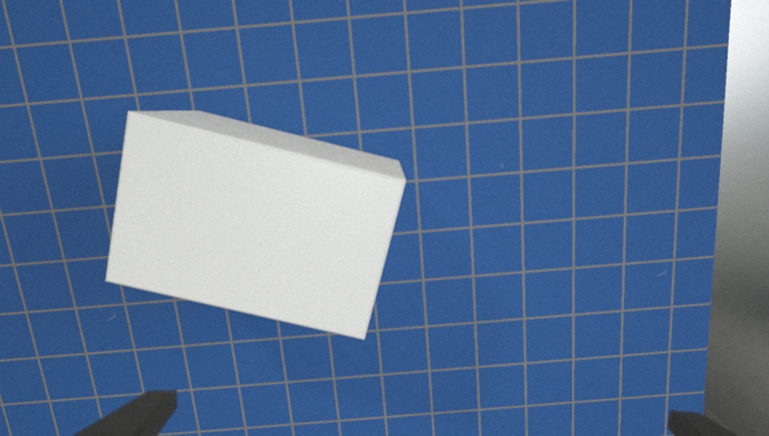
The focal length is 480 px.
the box seen at [252, 219] L/R of the jaws: Left
pixel [586, 102] L/R of the jaws: Right
pixel [647, 34] L/R of the jaws: Right
pixel [622, 250] L/R of the jaws: Right
Camera frame vertical offset sign from the gripper's centerline for the box seen at [252, 219]: Up
gripper advance needed to reach the box seen at [252, 219]: 4.1 cm
camera-to-pixel [622, 250] distance: 20.0 cm
